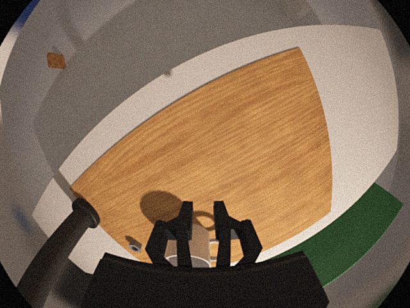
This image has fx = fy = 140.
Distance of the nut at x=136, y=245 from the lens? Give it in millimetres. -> Maybe 280 millimetres.
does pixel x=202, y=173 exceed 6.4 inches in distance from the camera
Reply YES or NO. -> YES
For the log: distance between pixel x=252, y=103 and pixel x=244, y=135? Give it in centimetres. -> roughly 5.0 centimetres
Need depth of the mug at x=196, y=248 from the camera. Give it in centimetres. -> About 20.8 centimetres.
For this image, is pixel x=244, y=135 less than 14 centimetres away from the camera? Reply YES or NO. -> NO
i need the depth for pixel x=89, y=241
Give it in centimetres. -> Approximately 32.2 centimetres.
